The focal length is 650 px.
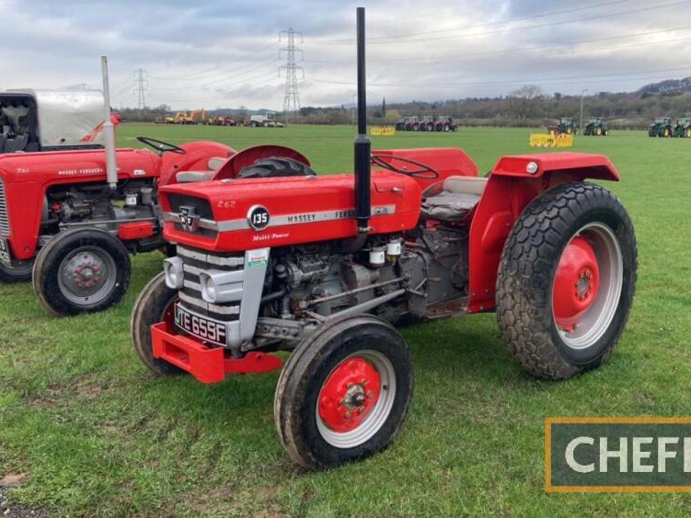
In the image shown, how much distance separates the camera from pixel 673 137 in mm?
43777

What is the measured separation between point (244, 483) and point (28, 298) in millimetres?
4082

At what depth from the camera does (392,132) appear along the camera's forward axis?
4700 centimetres

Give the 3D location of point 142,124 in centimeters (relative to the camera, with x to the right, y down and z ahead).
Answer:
(-1876, -1244, 6094)

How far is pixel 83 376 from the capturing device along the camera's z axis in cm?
425

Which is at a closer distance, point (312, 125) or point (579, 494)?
point (579, 494)

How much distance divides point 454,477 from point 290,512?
29.7 inches

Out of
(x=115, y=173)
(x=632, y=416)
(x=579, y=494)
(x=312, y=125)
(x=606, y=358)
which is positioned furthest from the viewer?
(x=312, y=125)

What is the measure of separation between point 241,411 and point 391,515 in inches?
49.0

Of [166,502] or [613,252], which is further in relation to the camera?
[613,252]

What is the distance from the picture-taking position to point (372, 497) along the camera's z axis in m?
2.78

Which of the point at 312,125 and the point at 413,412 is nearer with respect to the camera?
the point at 413,412

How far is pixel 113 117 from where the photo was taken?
6211 mm

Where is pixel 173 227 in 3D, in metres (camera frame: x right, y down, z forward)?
(-0.89, -0.16, 3.39)

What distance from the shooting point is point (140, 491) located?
289 cm

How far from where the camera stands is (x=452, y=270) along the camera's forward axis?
398cm

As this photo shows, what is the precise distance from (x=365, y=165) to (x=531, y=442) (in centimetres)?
161

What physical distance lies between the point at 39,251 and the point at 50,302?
93cm

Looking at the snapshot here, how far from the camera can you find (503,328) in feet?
11.9

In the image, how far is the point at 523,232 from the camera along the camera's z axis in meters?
3.60

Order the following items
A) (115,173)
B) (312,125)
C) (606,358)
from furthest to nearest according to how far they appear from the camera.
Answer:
(312,125) → (115,173) → (606,358)

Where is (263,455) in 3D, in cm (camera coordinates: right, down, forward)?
(-39, 95, 313)

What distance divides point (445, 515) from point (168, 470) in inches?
51.1
